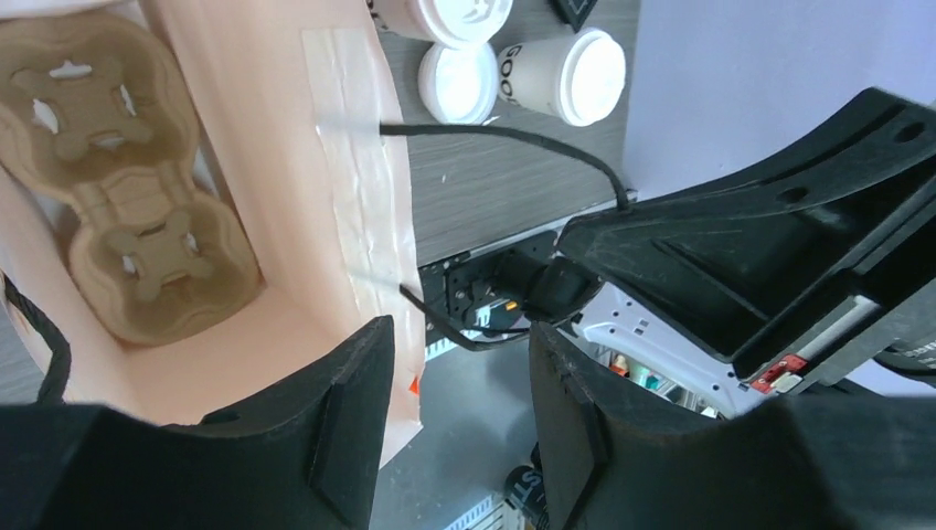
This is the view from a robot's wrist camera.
(1) Left or right: where is the round white plastic lid at column 596, row 63 relative to the jaws?
Solution: right
(2) Hey, is the brown pulp cup carrier within 50 cm of your fingertips right now?
Solution: Yes
(3) How far away does the round white plastic lid at column 596, row 63 sit from the point where this was shot (cm)? Number only.
Solution: 45.5
